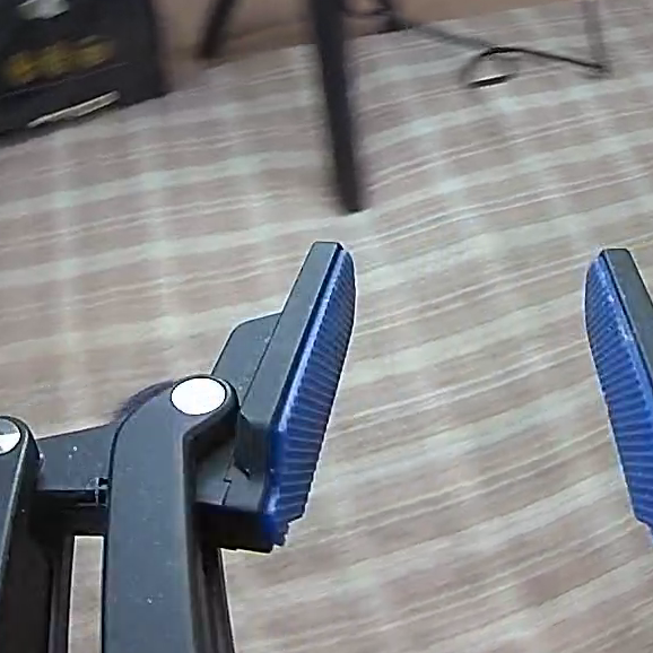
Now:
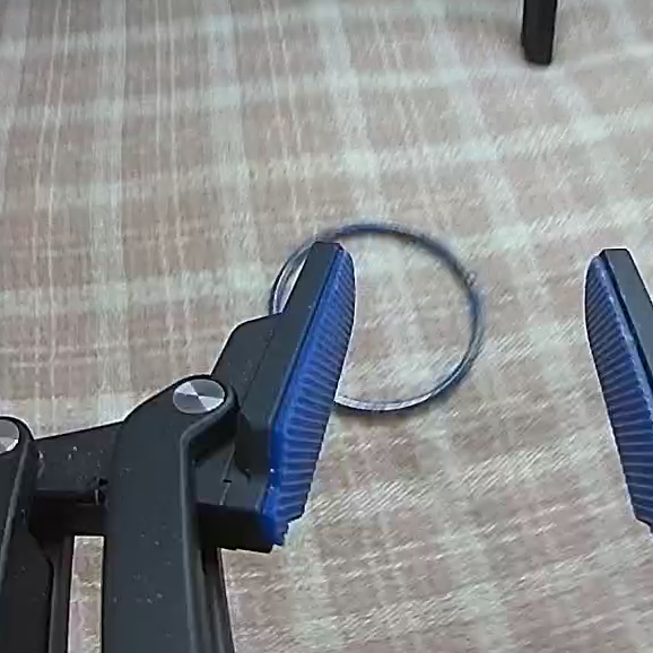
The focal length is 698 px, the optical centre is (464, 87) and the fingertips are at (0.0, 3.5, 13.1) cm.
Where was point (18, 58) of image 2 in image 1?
out of view
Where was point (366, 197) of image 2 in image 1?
[179, 357]
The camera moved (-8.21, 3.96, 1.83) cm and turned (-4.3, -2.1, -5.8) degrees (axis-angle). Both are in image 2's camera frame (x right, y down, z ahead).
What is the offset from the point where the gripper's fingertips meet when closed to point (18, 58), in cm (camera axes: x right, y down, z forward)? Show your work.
Same point in image 1: out of view, so can't triangulate
Estimated depth ≈ 25.7 cm
Right of the camera ≈ -19.3 cm
Down from the camera ≈ -1.3 cm
Offset = (right, down, depth) − fingertips = (-19.3, -1.3, 25.7) − (0.0, 3.5, 13.1) = (-19.3, -4.8, 12.6) cm
Is that point where the fingertips would close? no
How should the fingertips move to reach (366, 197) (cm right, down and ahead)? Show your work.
Same point in image 1: (179, 357)
Lens distortion: too large to triangulate
Estimated depth ≈ 24.8 cm
Right of the camera = (x − centre x) × depth ÷ focal length = (366 − 464) × 24.8 ÷ 698 = -3.5 cm
Down from the camera = (y − centre y) × depth ÷ focal length = (197 − 87) × 24.8 ÷ 698 = 3.9 cm
Offset = (right, down, depth) − fingertips = (-3.5, 3.9, 24.8) − (0.0, 3.5, 13.1) = (-3.5, 0.4, 11.7) cm
Is that point where the fingertips would close? no
